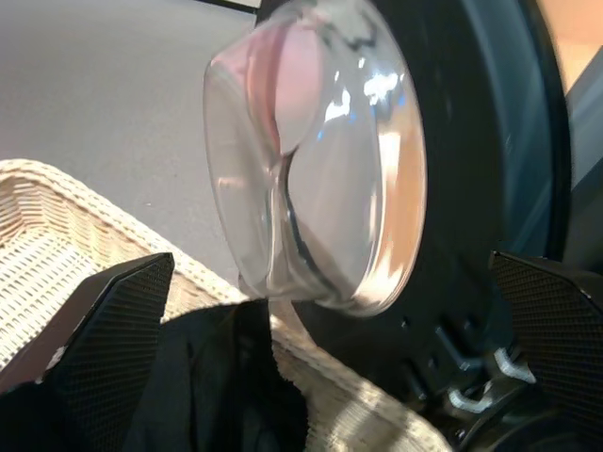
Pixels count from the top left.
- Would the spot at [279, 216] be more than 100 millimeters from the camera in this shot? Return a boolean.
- True
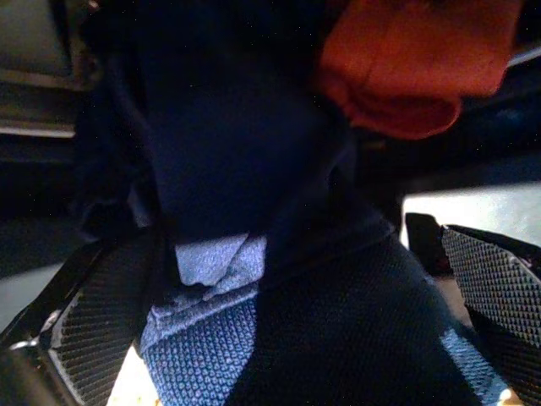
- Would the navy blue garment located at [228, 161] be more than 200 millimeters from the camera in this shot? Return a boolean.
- False
